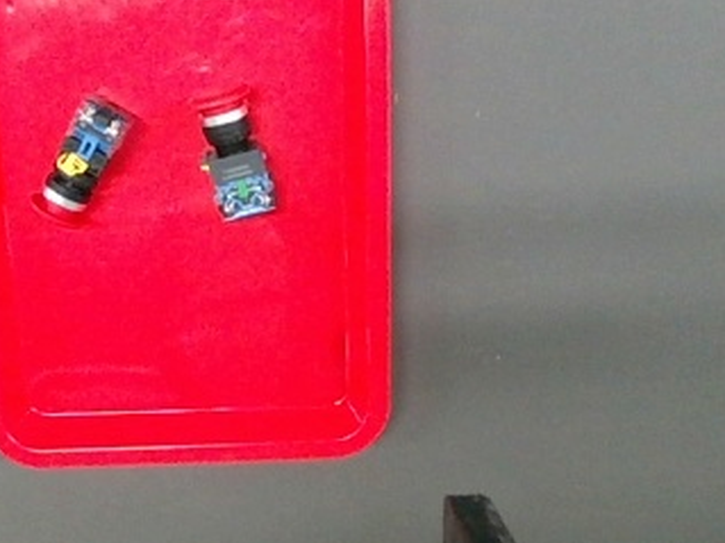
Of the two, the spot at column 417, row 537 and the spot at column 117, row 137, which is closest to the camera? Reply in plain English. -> The spot at column 117, row 137 is closer.
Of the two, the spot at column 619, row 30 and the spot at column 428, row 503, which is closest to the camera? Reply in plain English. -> The spot at column 619, row 30 is closer.
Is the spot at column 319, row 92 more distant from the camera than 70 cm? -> No.
